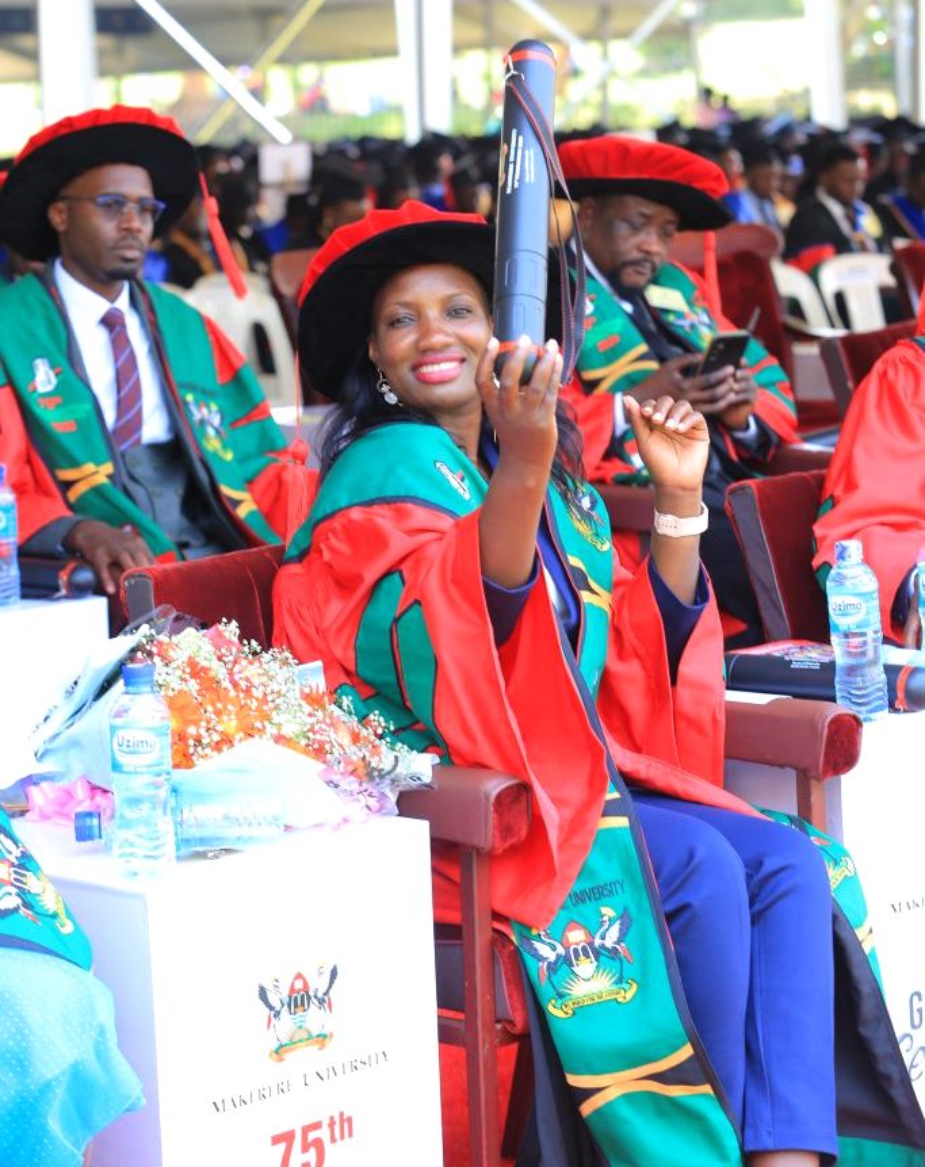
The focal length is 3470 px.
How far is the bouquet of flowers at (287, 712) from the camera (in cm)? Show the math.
Edge pixels: (170, 728), (432, 756)
Physical size ≈ 34.1 cm
Apparent size = √((432 − 170)² + (756 − 728)²) = 263 px
Depth = focal length × physical size ÷ apparent size = 3470 × 34.1 ÷ 263 = 449.9 cm
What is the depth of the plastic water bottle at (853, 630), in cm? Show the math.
Edge pixels: (849, 539), (865, 722)
Physical size ≈ 29.3 cm
Apparent size = √((865 − 849)² + (722 − 539)²) = 184 px
Depth = focal length × physical size ÷ apparent size = 3470 × 29.3 ÷ 184 = 552.6 cm
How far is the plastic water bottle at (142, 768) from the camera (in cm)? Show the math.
Edge pixels: (139, 660), (144, 874)
Physical size ≈ 25.7 cm
Apparent size = √((144 − 139)² + (874 − 660)²) = 214 px
Depth = focal length × physical size ÷ apparent size = 3470 × 25.7 ÷ 214 = 416.7 cm
